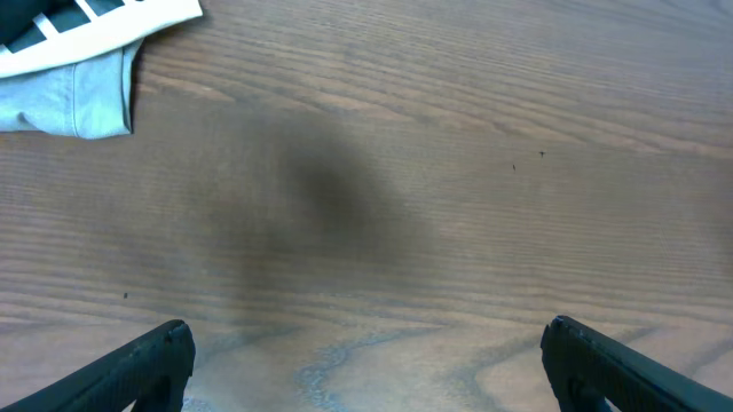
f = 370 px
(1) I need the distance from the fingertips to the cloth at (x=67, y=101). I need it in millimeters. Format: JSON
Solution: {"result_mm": 290}
